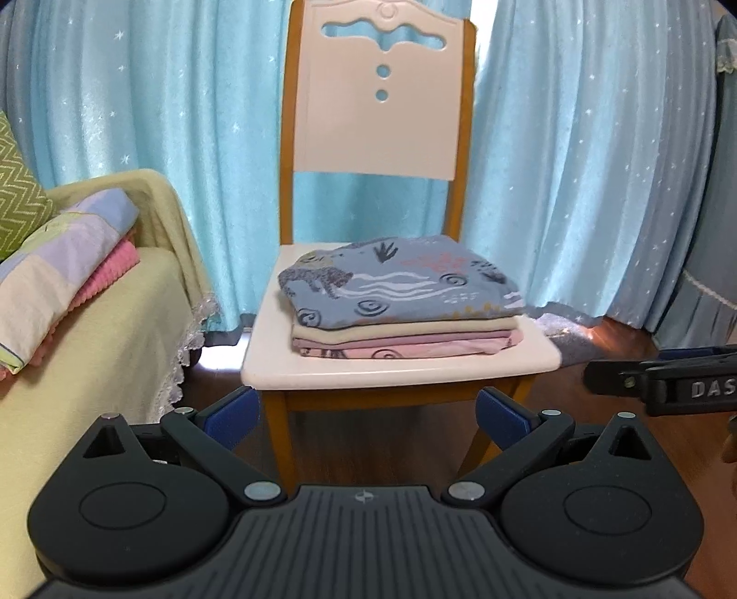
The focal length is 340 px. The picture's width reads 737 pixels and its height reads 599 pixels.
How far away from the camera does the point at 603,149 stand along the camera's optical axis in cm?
96.9

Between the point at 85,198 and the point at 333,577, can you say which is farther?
the point at 85,198

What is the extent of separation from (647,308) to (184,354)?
2.073 m

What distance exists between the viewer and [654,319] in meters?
1.439

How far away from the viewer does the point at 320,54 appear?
551 mm

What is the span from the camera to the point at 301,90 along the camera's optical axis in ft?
1.916

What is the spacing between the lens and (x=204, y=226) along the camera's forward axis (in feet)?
2.591

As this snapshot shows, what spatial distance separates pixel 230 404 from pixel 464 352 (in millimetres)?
361

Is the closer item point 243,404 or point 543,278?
point 243,404

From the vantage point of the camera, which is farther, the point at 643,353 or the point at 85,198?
the point at 643,353

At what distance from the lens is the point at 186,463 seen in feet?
0.239

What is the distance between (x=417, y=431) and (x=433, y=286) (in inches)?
20.29

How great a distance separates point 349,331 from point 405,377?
0.083 m

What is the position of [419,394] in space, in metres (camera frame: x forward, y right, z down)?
(0.440, 0.067, 0.106)

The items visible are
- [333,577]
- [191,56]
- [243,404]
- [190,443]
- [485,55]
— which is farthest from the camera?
[485,55]

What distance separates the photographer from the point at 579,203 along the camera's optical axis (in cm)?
108.3

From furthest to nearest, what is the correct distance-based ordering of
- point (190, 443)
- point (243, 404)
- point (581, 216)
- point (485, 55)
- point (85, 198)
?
point (581, 216) > point (485, 55) > point (85, 198) > point (243, 404) > point (190, 443)

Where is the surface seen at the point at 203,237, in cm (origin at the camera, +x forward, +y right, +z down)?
(79.8, -41.5, -19.0)

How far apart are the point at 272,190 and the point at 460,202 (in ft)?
1.551

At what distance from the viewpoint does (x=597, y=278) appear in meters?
1.277

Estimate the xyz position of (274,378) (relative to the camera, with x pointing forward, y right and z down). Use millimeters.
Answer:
(381, -105, 75)

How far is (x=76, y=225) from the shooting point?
41.9 centimetres

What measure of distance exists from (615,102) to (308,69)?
1.141 metres
